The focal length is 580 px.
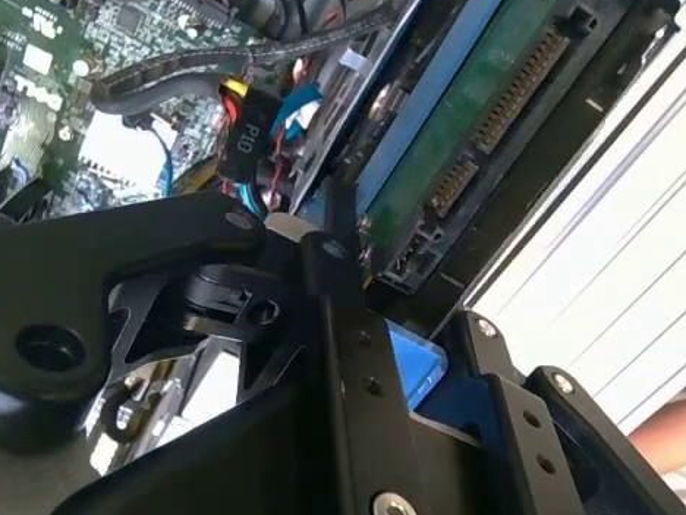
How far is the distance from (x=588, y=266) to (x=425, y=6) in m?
0.269

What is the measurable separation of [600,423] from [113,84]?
15.1cm

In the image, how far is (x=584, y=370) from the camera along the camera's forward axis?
0.441 metres

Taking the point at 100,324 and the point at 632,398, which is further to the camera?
the point at 632,398

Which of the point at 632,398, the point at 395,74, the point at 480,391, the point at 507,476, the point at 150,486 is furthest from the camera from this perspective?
the point at 632,398

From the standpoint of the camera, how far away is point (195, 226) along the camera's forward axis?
103 millimetres

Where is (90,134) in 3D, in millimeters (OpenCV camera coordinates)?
(-145, -71, 336)

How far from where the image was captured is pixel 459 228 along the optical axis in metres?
0.133

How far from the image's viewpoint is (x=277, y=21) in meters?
0.310

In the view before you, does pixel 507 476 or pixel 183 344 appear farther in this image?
pixel 183 344

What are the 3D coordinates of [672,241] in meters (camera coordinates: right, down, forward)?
(0.220, -0.011, 0.380)

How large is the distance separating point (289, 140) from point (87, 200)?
15.2 centimetres

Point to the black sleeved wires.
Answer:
(176,71)

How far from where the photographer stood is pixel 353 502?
65mm

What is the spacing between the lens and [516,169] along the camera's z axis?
0.128m

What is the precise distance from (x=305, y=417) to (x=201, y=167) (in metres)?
0.227

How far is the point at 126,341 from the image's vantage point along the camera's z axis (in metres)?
0.100

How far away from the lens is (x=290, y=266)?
4.60 inches
